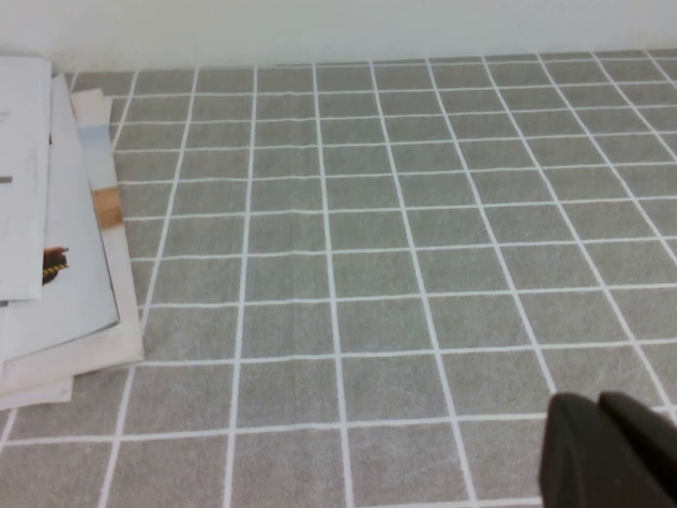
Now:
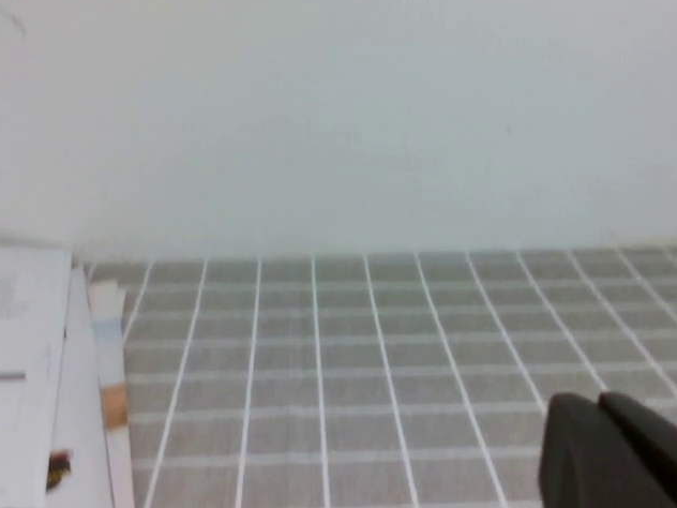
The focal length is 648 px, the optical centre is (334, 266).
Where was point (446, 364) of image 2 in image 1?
[457, 166]
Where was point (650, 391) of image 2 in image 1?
[671, 186]
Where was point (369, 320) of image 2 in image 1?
[375, 127]
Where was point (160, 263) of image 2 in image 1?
[146, 71]
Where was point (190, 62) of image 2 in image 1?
out of view
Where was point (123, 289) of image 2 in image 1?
[109, 98]
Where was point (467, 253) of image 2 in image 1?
[482, 56]
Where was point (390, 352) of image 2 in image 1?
[397, 156]
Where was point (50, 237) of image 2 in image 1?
[27, 43]
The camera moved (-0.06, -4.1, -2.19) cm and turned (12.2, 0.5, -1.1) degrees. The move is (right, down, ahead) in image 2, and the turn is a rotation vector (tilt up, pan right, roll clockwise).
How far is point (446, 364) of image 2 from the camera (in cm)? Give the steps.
In image 1: (457, 166)
Lens distortion: small
With the camera's turn undone = (457, 166) rotated by (-12.2, -0.5, 1.1) degrees = (451, 307)
Disparity in y = 307 - 364 = -57 px
Pixels from centre = 307 - 266 = 41 px
Depth = (focal length · move down - pixels from centre · move ahead) / disparity = (648 · (-4.1) - 41 · (-2.19)) / (-57) = (-2656.8 - (-89.79)) / (-57) = -2567.01 / (-57) = 45.0 cm
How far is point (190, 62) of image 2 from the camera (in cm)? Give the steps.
In image 1: out of view, so can't triangulate
Depth by eye ≈ 48.0 cm
